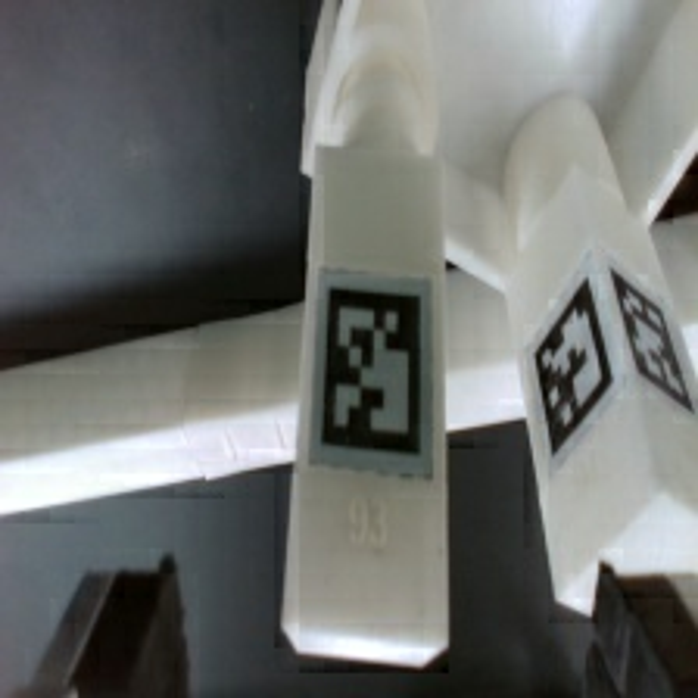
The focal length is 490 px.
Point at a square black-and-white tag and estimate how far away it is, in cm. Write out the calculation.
Position in the image: (372, 409)
Endpoints: (313, 371), (428, 375)
Apparent size = √((428 − 313)² + (375 − 371)²) = 115 px
Actual size ≈ 2.4 cm
Distance = focal length × actual size / apparent size = 490 × 2.4 / 115 = 10.2 cm
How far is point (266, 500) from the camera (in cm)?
26.6
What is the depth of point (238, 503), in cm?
26.6
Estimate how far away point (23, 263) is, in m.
0.195
